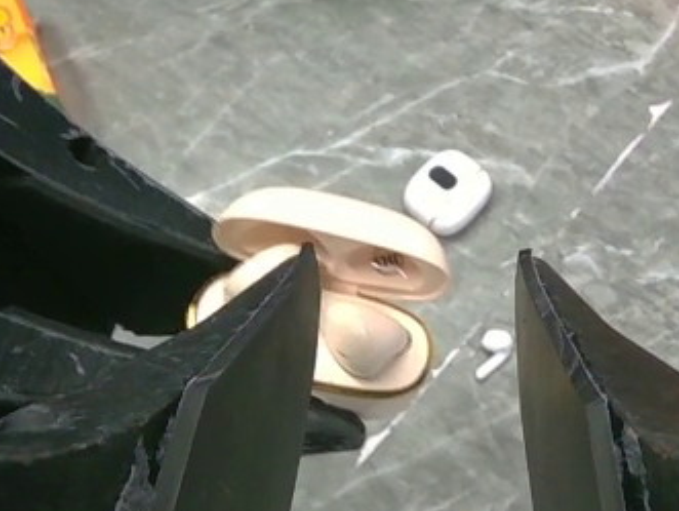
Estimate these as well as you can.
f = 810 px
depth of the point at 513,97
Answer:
~54.5 cm
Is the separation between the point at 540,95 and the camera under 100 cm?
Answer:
Yes
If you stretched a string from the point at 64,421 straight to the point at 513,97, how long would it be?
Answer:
~50.3 cm
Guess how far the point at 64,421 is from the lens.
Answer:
~8.1 cm
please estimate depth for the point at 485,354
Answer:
~48.1 cm
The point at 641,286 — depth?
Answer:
~49.6 cm
